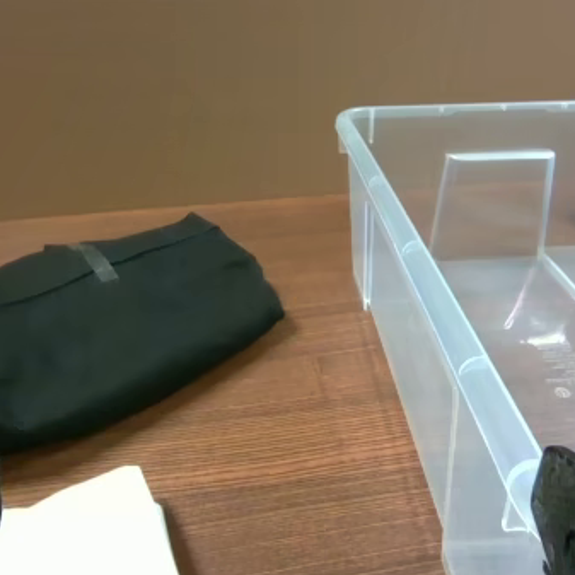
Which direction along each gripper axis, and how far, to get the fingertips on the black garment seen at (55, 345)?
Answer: left 5.3 inches / down 4.6 inches / forward 8.6 inches
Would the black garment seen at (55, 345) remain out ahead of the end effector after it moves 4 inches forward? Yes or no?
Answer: yes
